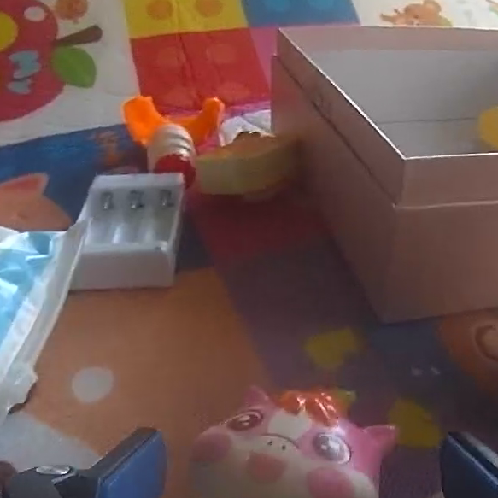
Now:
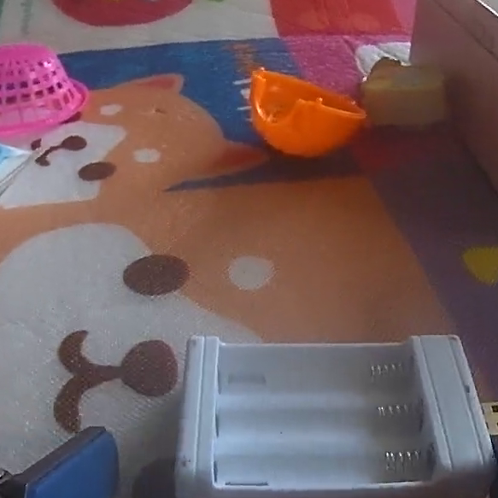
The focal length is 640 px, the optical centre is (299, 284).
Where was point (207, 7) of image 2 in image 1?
[76, 94]
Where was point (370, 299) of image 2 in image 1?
[206, 400]
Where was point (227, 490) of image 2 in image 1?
out of view
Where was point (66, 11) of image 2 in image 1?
out of view
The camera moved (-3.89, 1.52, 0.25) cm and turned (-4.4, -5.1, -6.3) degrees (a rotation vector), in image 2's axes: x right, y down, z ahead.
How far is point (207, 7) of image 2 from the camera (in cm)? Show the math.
Match in image 1: (76, 94)
Lens distortion: too large to triangulate
Depth ≈ 43.0 cm
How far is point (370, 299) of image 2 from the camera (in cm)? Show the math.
Match in image 1: (206, 400)
Lens distortion: small
Without the rotation = (206, 400) rotated by (4.4, 5.1, 6.3) degrees = (255, 341)
Parallax in x = 255 − 370 = -115 px
Pixels from centre = 255 − 299 = -44 px
Depth = (focal length × move right − pixels from centre × move ahead) ÷ parallax = (640 × (-3.89) − (-44) × 0.25) ÷ (-115) = (-2489.6 − (-11)) ÷ (-115) = -2478.6 ÷ (-115) = 21.6 cm
